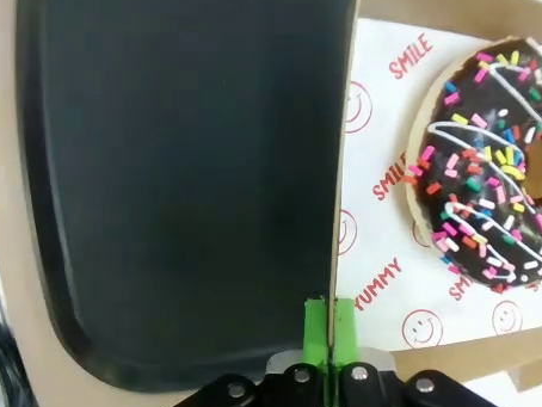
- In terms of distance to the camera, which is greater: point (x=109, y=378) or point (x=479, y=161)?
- point (x=109, y=378)
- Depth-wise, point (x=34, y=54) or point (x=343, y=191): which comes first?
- point (x=343, y=191)
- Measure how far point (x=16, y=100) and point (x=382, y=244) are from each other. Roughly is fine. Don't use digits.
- two hundred twenty-nine millimetres
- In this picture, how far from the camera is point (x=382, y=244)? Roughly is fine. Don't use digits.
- one hundred forty-six millimetres
